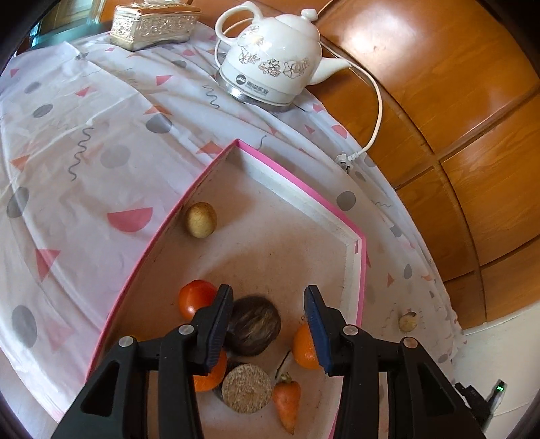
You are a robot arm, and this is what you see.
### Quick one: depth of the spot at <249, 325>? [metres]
Looks like 0.110 metres.

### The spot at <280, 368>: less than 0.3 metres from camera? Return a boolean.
true

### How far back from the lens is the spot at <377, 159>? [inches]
The camera is 15.5 inches from the spot at <377, 159>.

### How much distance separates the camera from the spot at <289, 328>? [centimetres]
Depth: 16.7 centimetres.

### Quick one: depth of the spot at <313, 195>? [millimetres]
217 millimetres, roughly.

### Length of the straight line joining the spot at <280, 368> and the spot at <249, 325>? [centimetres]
Close to 7.2 centimetres.

